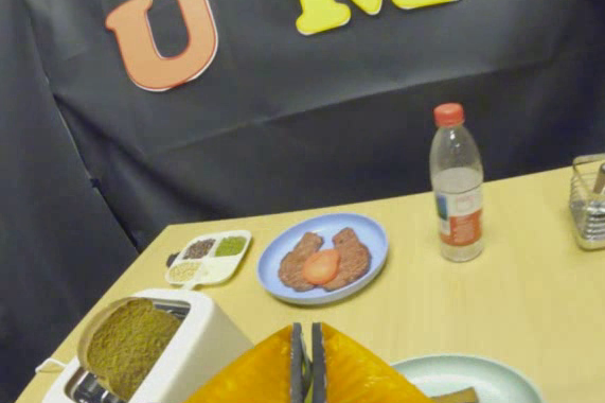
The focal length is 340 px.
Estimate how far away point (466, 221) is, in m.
0.40
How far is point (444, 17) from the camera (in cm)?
58.4
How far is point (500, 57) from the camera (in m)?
0.59
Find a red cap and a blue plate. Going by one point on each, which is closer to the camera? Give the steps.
Red cap: at (448, 114), depth ≈ 35.8 cm
Blue plate: at (326, 225), depth ≈ 59.6 cm
Compare the depths: 35.8 < 59.6
Answer: red cap
